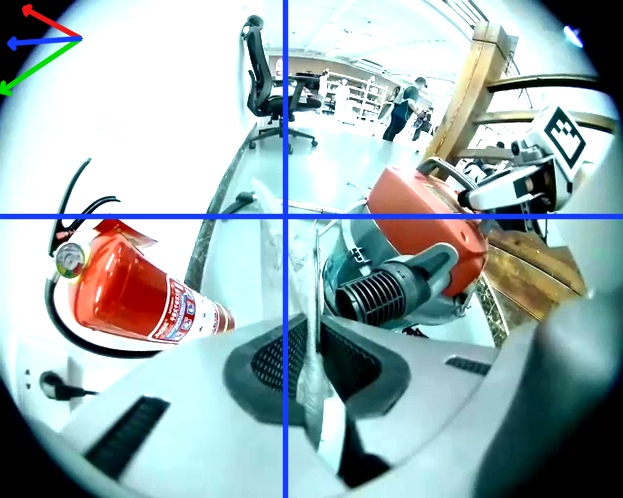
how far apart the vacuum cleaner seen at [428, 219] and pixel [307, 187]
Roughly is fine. about 84 centimeters
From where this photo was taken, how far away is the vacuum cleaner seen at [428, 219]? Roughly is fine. about 12 centimeters
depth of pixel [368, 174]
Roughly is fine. about 114 centimeters
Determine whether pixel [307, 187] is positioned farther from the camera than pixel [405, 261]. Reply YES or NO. YES
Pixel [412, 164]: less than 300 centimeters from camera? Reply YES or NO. YES
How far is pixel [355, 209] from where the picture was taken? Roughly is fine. about 23 centimeters
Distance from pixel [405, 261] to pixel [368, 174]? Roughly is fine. about 124 centimeters
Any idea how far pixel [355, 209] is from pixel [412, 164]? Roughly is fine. about 216 centimeters
